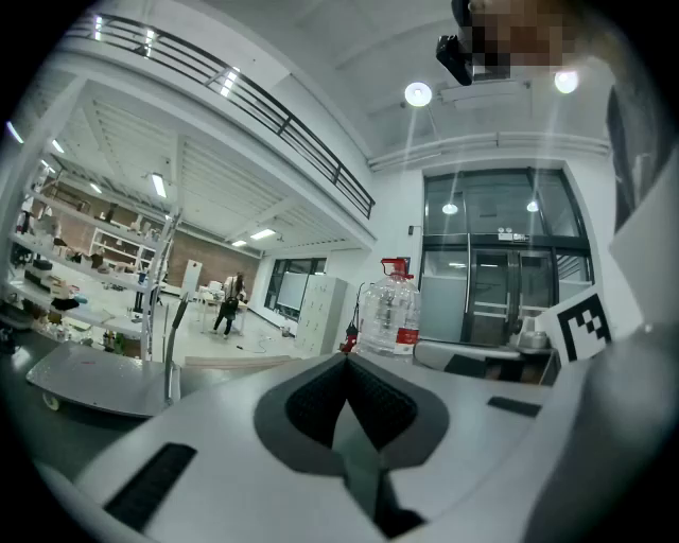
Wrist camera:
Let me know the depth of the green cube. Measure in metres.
Not visible.
In three-dimensional space, how far apart are the point at (x=448, y=184) and the point at (x=432, y=272) in metres?
2.25 meters.
What's the range from the camera to the point at (x=429, y=310) in metres?
2.84 meters.
Is there a jug in view? (Y/N)
Y.
